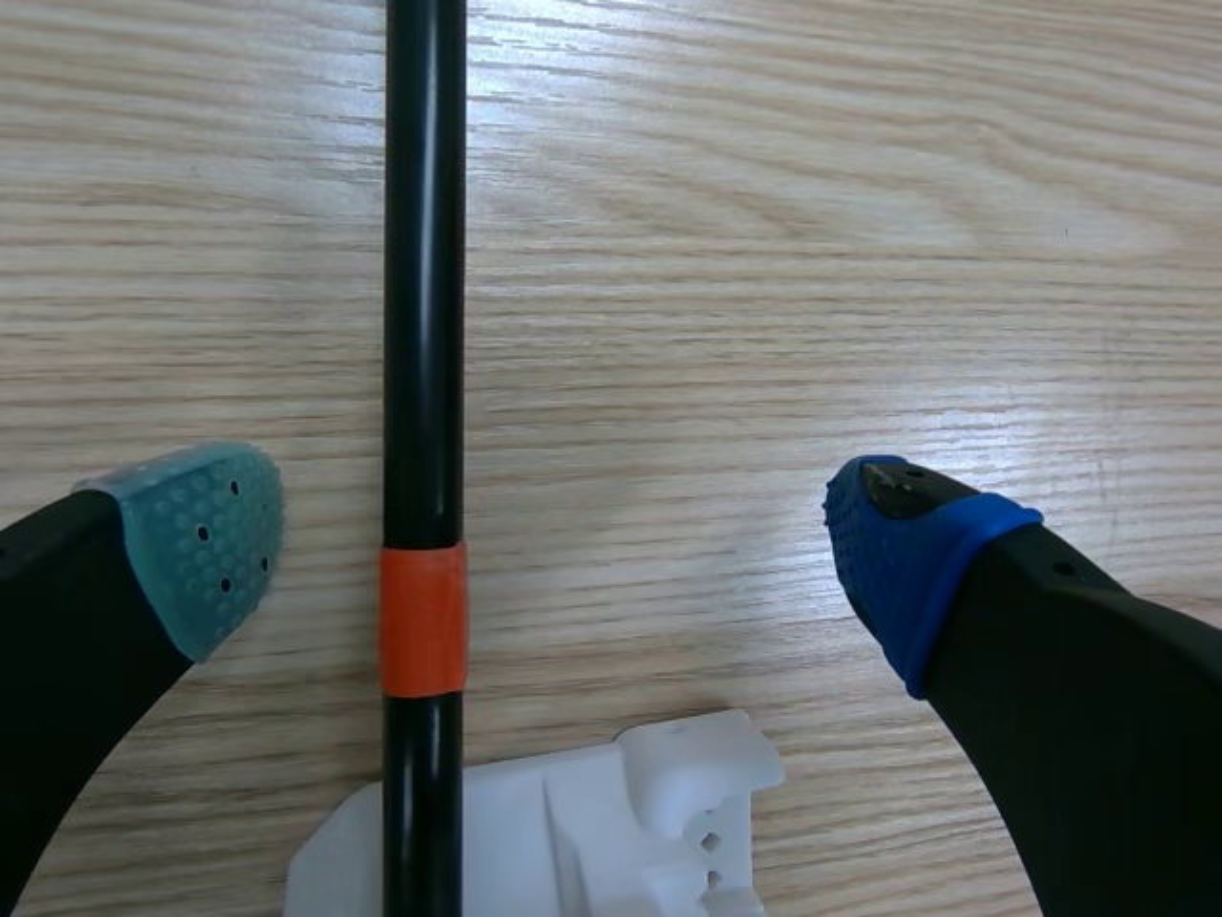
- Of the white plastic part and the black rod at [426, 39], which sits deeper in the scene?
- The white plastic part.
